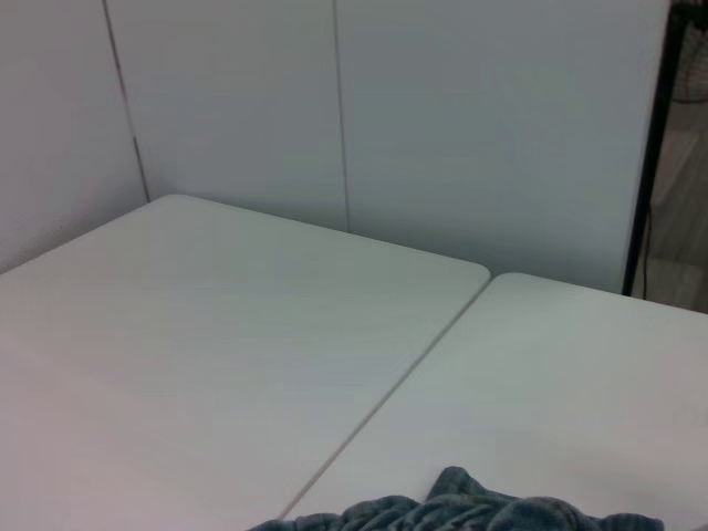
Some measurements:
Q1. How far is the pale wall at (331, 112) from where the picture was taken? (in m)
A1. I'd estimate 0.932 metres.

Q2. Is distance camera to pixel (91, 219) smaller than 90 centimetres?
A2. No

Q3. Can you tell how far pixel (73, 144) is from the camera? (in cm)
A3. The camera is 100.6 centimetres from pixel (73, 144).

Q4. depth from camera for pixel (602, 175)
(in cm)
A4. That's 78.9 centimetres.

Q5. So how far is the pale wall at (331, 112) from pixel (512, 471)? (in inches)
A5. Roughly 21.8 inches.

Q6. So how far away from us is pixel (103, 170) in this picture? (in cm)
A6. Depth: 106.5 centimetres.

